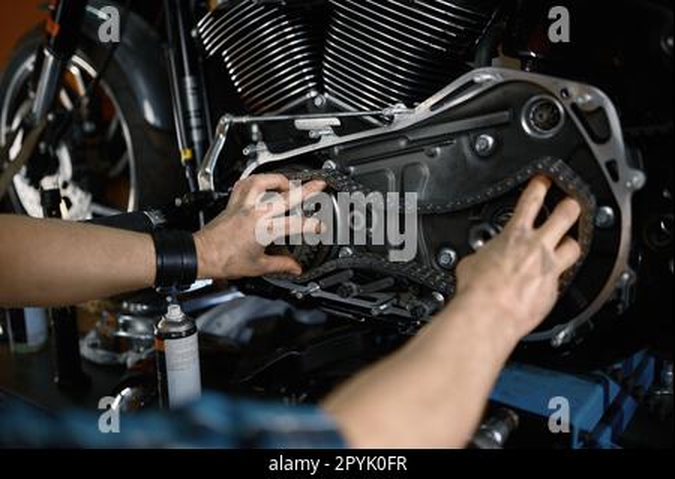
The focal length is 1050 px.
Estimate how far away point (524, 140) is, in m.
1.603
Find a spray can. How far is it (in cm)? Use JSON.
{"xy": [177, 359], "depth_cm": 180.1}
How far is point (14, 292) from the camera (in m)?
1.663
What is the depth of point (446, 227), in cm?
171.8
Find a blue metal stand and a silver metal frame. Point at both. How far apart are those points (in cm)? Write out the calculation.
Blue metal stand: at (581, 397), depth ≈ 171.8 cm
Silver metal frame: at (452, 101), depth ≈ 165.0 cm
Difference in the image plane ≈ 52.4 cm
Depth difference = 171.8 − 165.0 = 6.8 cm
Straight-line distance = √(difference in the image plane² + depth difference²) = √(52.4² + 6.8²) = 52.8 cm
